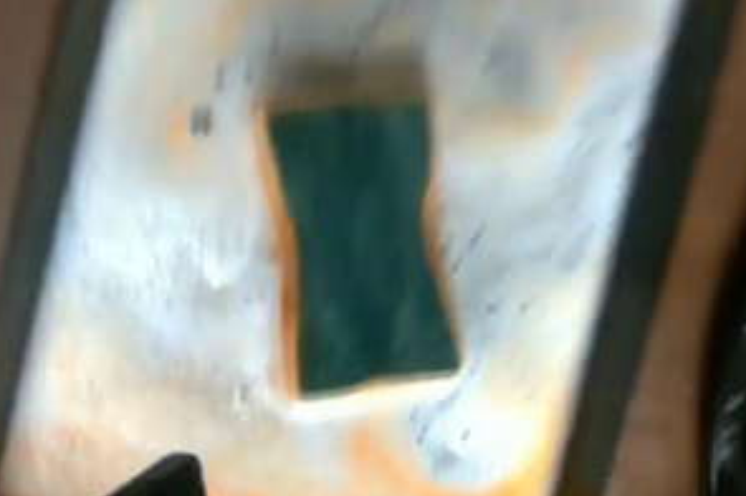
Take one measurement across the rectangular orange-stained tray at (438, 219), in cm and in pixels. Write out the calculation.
Actual span ≈ 21.2 cm
Endpoints: (36, 125), (661, 272)
Span in the image = √((661 − 36)² + (272 − 125)²) = 642 px
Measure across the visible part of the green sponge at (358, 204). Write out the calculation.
Actual span ≈ 8.3 cm
Endpoints: (347, 107), (378, 379)
Span in the image = √((378 − 347)² + (379 − 107)²) = 274 px
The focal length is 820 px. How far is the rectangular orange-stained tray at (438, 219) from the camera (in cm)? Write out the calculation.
Distance = focal length × actual span ÷ span in the image = 820 × 21.2 ÷ 642 = 27.1 cm
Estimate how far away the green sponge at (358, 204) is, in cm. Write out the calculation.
Distance = focal length × actual span ÷ span in the image = 820 × 8.3 ÷ 274 = 24.8 cm
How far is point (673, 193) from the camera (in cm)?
29.2
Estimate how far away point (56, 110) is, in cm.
24.9
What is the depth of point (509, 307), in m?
0.277
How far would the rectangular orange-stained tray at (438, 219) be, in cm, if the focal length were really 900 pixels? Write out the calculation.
Distance = focal length × actual span ÷ span in the image = 900 × 21.2 ÷ 642 = 29.7 cm
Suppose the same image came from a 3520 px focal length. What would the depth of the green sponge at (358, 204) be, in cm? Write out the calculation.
Distance = focal length × actual span ÷ span in the image = 3520 × 8.3 ÷ 274 = 106.6 cm
